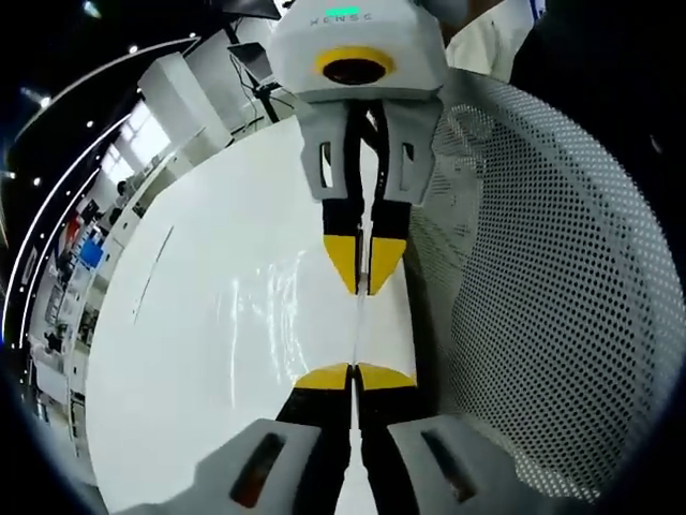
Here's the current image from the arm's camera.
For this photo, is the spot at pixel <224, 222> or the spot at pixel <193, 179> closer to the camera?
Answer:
spot at pixel <224, 222>
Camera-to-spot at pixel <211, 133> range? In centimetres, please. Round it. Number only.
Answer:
321
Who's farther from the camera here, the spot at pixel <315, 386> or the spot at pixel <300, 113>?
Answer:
spot at pixel <300, 113>
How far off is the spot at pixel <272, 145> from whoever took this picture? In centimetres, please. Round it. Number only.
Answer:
55
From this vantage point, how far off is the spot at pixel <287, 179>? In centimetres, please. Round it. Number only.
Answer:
40
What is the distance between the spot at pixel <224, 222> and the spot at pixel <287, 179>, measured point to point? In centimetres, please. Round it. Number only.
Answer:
15
